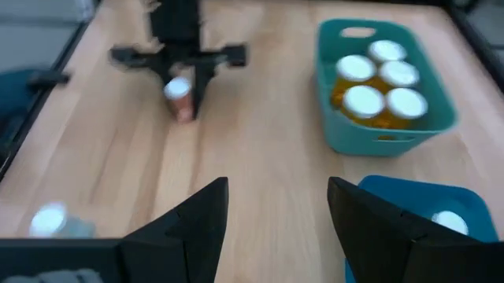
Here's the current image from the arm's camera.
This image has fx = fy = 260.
If a robot misplaced the matt white cap located at (x=449, y=219) onto the ribbed white cap located at (x=50, y=218)'s location, which direction in the image fixes it, right or left?

right

If I add a logo on one half, which half keeps it off the teal bin located at (x=352, y=140), right or left?

left

To carry something from the ribbed white cap located at (x=50, y=218) over to the matt white cap located at (x=449, y=219), which direction in the camera image does the arm travel, right or left?

right

Dragging the teal bin located at (x=352, y=140) to the left in the image: away from the centre or toward the centre?

toward the centre

